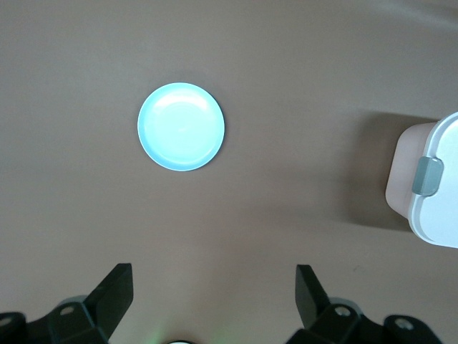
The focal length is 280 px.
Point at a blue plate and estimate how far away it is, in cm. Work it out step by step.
Location: (180, 117)
Edges: (176, 83), (185, 170)
Size in the image = sqrt((185 - 176)^2 + (170 - 83)^2) = 87 px
Physical size: about 18.4 cm
Depth = focal length * physical size / size in the image = 280 * 18.4 / 87 = 59.2 cm
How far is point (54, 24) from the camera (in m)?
0.57
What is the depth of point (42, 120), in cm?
60.8
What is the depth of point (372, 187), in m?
0.63
